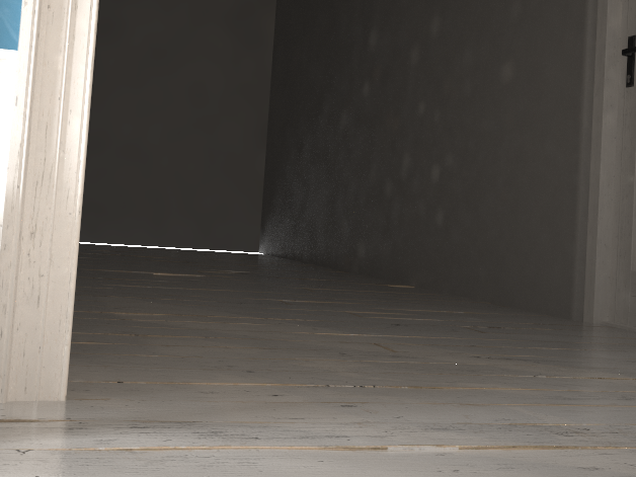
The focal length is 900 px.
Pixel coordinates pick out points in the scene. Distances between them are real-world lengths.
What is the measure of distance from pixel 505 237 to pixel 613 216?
0.62 meters

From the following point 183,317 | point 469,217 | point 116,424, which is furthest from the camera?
point 469,217

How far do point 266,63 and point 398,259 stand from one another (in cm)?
320

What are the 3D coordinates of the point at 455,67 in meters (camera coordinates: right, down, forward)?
(0.73, -0.92, 4.82)

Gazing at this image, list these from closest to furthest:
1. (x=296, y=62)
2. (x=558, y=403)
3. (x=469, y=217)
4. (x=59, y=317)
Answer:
(x=59, y=317) < (x=558, y=403) < (x=469, y=217) < (x=296, y=62)

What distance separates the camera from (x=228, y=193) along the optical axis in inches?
309

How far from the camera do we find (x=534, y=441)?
5.11 feet

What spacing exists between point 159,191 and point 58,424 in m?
6.35

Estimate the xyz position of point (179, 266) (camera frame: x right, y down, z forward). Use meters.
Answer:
(-0.81, 0.17, 5.24)

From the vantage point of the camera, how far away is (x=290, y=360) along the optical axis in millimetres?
2195

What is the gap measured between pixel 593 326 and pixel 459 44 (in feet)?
5.92

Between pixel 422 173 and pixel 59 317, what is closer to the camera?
pixel 59 317

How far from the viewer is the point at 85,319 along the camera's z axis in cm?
262

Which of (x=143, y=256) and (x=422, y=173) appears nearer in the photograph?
(x=422, y=173)

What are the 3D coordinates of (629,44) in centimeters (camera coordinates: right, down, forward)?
(126, -79, 371)

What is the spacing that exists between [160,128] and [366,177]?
8.14ft

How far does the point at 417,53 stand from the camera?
206 inches

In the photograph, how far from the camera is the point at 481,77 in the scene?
15.0 feet

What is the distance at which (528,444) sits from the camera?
1.53m

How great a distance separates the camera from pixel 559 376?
2.30 metres

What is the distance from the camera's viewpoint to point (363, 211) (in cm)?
586

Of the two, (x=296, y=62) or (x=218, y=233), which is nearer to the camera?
(x=296, y=62)

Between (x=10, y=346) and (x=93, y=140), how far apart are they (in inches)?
242
